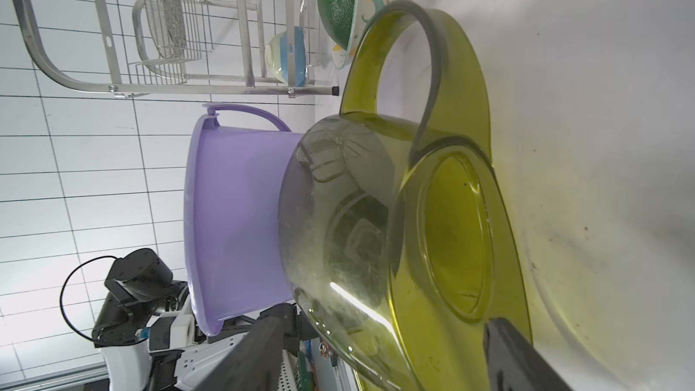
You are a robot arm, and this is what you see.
(1) Euclidean distance, fingertips → the lilac bucket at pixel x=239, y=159? Answer in cm.
Solution: 20.8
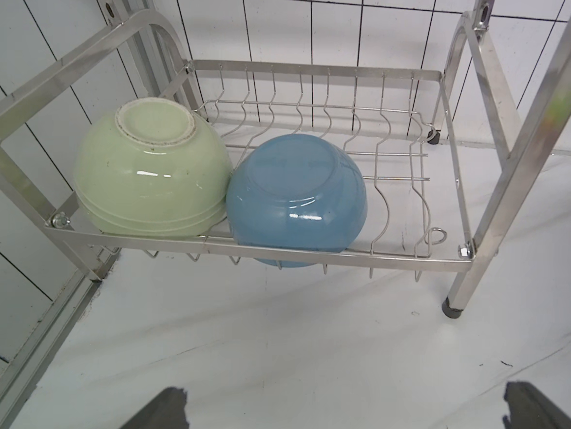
(2) Euclidean distance, fingertips → the steel dish rack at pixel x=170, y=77? Answer in cm.
Solution: 37.0
